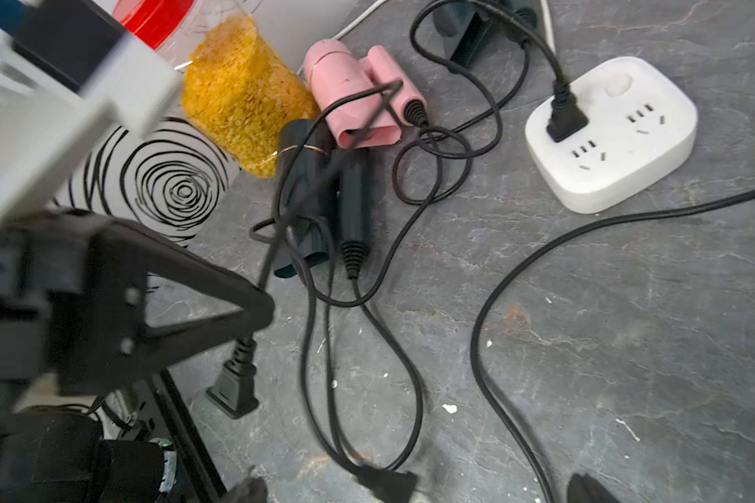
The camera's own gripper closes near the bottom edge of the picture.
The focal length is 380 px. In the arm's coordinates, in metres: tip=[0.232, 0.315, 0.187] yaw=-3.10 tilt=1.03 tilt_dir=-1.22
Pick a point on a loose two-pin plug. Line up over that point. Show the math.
Loose two-pin plug: pixel (391, 490)
Going straight down, the gripper lands at: (544, 500)
Offset right in the image ≈ -0.109 m
Offset up in the image ≈ 0.005 m
Image right, in the arm's axes = (cos(yaw), sin(yaw)) = (cos(-3.10), sin(-3.10)) = (-0.999, -0.042)
Image up, in the arm's axes = (-sin(yaw), cos(yaw)) = (0.042, -0.999)
Move = offset right × image right + offset up × image up = -0.109 × (-0.999, -0.042) + 0.005 × (0.042, -0.999) = (0.109, 0.000) m
Target = tip + move = (0.232, 0.315) + (0.109, 0.000) = (0.341, 0.315) m
Distance to move = √(0.109² + 0.000²) = 0.109 m
Lined up before moving (within 0.02 m)? 0.109 ≥ 0.02, so no
